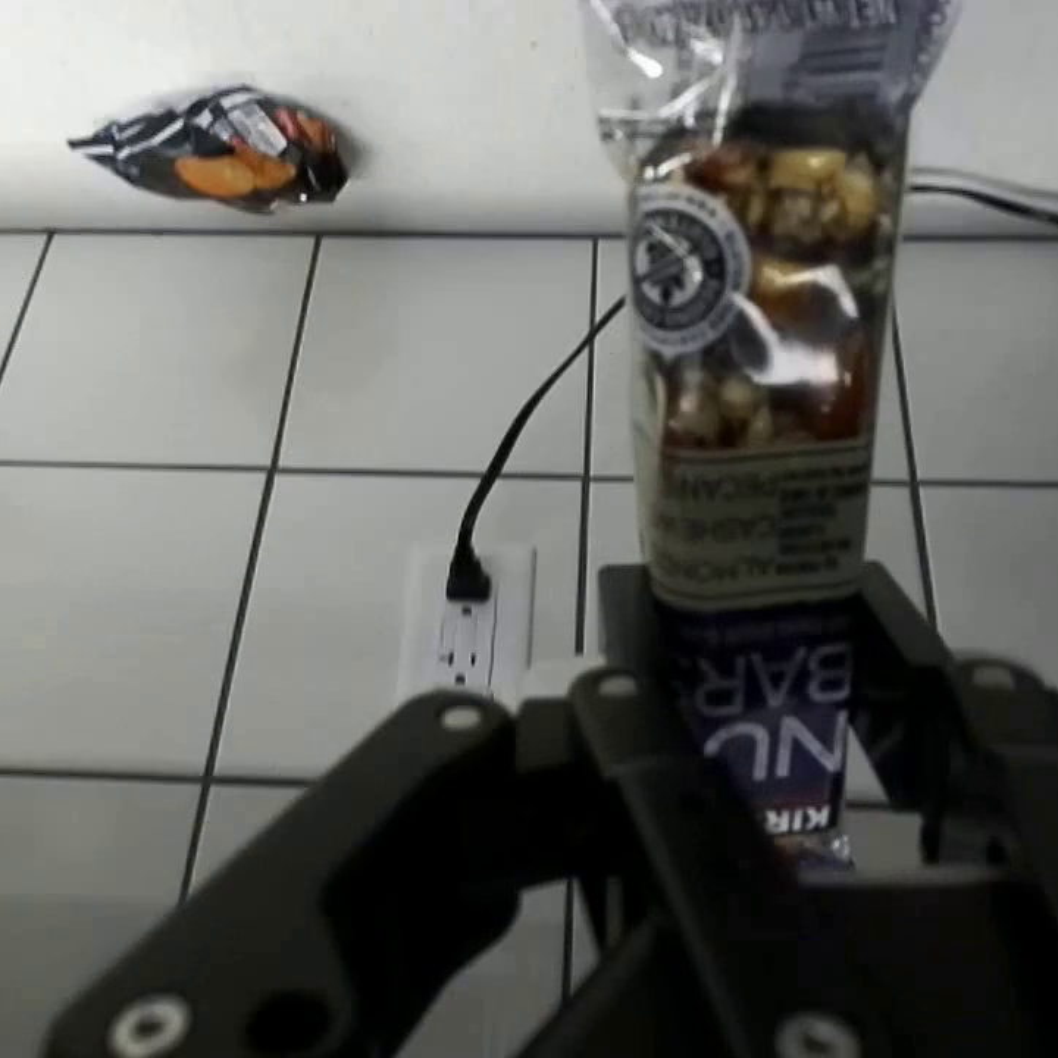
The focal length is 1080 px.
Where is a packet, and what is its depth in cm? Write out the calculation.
Position in the image: (228, 144)
Edge pixels: (112, 122), (346, 168)
Size in pixels = √((346 − 112)² + (168 − 122)²) = 238 px
Actual size ≈ 15.1 cm
Depth = focal length × actual size / size in pixels = 1080 × 15.1 / 238 = 68.5 cm
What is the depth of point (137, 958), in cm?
8.8
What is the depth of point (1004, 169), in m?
0.70
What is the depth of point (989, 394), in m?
0.69
